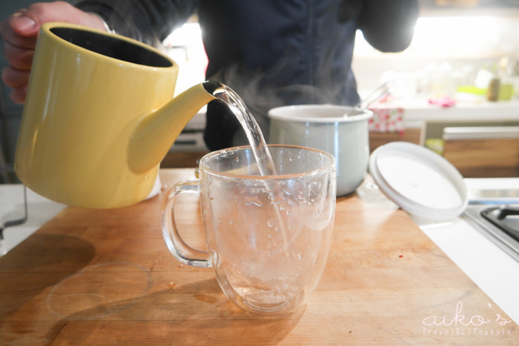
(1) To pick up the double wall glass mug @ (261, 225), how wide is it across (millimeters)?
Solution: 120 millimeters
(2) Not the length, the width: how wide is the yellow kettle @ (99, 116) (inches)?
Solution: 5.3 inches
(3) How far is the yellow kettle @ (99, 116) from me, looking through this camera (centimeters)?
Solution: 35.9 centimeters
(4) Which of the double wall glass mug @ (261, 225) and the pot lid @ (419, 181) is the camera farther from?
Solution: the pot lid
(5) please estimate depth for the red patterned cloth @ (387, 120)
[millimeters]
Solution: 1353 millimeters
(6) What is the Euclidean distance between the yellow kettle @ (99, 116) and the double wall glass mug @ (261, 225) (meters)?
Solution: 0.143 meters
